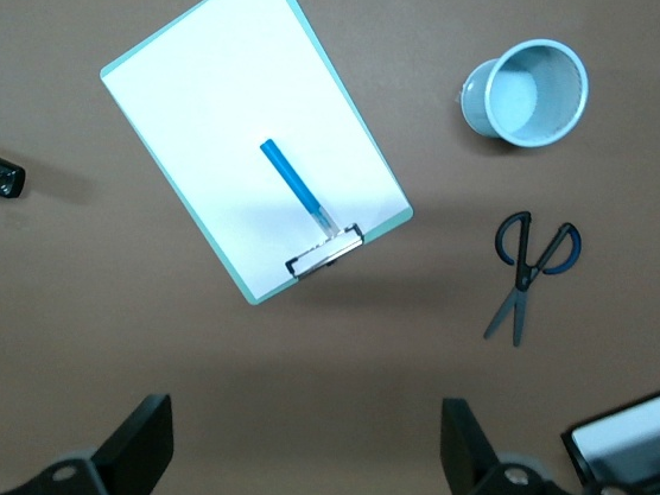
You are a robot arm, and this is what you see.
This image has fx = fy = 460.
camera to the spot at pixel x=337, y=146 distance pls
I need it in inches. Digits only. 19.8
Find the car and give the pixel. Can't see any car
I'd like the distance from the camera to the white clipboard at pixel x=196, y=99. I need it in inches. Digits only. 19.6
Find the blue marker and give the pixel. x=297, y=188
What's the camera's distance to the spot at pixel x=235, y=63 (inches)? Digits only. 19.2
